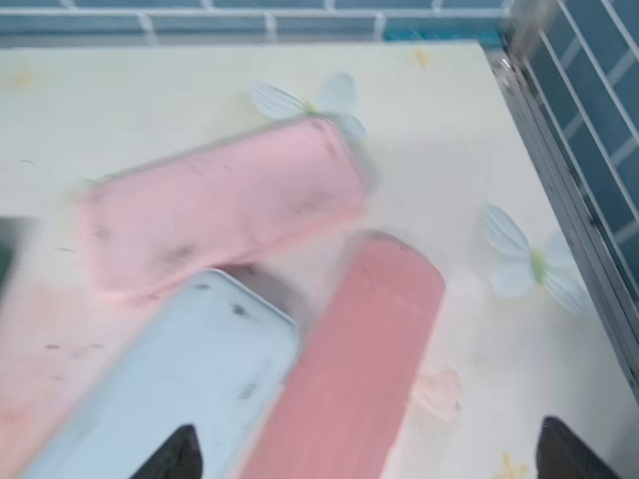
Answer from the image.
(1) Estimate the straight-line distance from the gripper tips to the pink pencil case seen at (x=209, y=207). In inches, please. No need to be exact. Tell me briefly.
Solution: 10 inches away.
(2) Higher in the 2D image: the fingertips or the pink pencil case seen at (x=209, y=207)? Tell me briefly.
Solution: The pink pencil case seen at (x=209, y=207) is higher in the 2D image.
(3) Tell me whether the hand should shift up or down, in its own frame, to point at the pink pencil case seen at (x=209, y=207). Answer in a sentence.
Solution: The gripper should go down.
